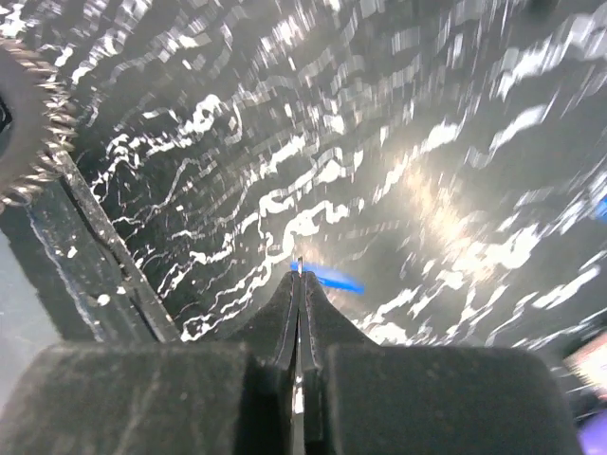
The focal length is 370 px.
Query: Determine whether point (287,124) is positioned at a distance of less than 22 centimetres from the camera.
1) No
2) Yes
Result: 1
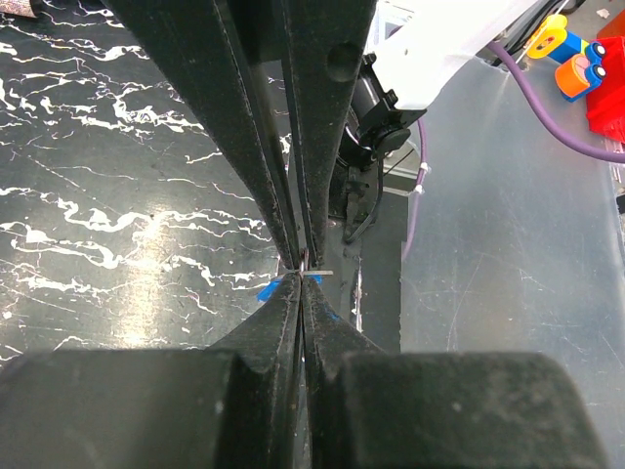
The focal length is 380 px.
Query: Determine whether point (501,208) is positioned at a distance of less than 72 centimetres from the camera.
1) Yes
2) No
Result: 1
